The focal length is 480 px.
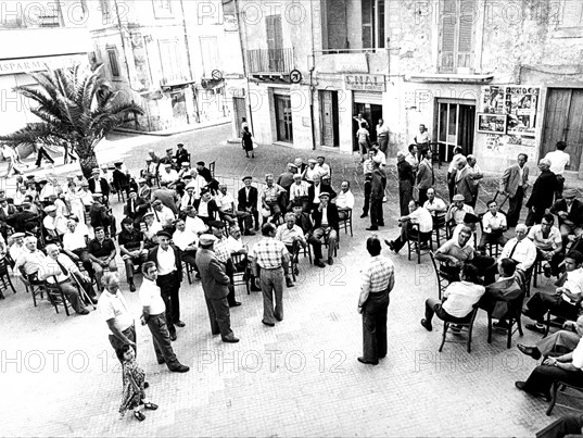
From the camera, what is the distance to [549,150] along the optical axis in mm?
13043

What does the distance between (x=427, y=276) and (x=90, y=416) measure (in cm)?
584

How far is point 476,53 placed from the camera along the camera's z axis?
13.5 metres

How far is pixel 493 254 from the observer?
904 cm

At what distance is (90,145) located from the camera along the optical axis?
16877 mm

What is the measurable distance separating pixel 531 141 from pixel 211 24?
21470mm

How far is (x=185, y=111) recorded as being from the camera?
28488mm

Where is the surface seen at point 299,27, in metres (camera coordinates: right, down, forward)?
(0.29, -7.21, 18.06)

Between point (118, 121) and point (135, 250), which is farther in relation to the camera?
point (118, 121)

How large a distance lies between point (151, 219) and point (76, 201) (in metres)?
3.48

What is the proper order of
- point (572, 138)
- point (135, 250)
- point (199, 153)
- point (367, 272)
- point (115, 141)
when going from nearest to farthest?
point (367, 272), point (135, 250), point (572, 138), point (199, 153), point (115, 141)

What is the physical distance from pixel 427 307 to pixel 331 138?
42.0 ft

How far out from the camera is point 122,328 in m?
6.12

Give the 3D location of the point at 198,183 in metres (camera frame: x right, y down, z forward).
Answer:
(-2.34, -0.90, 12.09)

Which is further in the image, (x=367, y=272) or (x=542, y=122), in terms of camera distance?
(x=542, y=122)

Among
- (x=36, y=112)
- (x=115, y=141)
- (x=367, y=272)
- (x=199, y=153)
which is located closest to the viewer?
(x=367, y=272)

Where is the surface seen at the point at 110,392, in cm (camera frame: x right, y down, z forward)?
(-244, 234, 650)

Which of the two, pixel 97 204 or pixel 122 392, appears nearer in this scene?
pixel 122 392

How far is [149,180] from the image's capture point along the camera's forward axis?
1290cm

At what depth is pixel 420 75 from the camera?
48.8ft

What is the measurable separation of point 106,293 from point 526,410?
5.21 meters

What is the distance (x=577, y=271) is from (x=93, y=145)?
51.2 feet

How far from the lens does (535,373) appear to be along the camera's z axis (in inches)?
217
